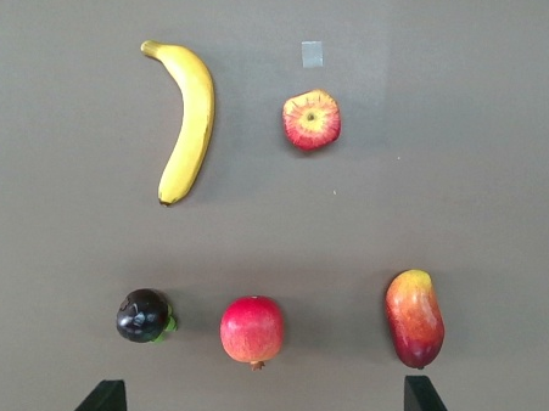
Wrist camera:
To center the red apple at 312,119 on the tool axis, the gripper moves 2 cm to the right and 13 cm up.
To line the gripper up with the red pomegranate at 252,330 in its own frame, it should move 4 cm to the left and 10 cm down.
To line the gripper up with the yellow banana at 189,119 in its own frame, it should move 11 cm to the left and 13 cm up.
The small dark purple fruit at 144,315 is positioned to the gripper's left.
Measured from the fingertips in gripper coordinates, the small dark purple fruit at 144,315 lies 17 cm to the left, 9 cm down and 37 cm forward.
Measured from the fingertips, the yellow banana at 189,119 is 42 cm away.
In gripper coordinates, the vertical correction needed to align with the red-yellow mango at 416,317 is 10 cm down.
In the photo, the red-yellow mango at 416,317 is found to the right of the gripper.
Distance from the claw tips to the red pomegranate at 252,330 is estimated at 38 cm.
